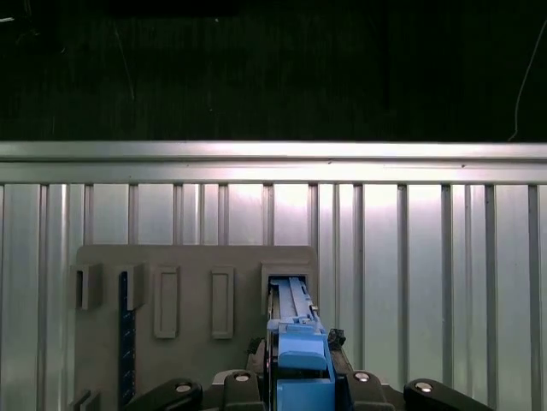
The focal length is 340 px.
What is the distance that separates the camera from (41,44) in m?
1.092

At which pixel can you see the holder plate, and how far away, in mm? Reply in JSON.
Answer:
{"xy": [197, 258], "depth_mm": 287}

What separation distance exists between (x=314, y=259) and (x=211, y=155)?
127 millimetres

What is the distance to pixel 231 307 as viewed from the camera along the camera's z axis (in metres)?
0.280

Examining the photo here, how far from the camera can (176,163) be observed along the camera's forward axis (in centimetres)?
29.7

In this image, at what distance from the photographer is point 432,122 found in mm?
1111

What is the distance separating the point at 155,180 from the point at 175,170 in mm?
19

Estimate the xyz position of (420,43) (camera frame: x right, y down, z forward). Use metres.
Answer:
(0.492, -0.554, 1.120)

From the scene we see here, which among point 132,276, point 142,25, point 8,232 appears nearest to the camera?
point 132,276

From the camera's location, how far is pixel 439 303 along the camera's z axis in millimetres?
298

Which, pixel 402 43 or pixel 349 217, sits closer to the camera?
pixel 349 217

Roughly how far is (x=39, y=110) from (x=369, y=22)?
112.4 centimetres

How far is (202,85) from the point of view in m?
1.093

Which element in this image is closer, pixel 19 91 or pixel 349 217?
pixel 349 217

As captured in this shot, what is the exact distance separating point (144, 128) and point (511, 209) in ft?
3.423

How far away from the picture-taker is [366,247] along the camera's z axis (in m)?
0.298

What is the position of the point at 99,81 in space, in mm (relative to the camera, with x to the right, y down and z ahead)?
(-567, -415, 1091)

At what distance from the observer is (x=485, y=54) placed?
1.128 meters
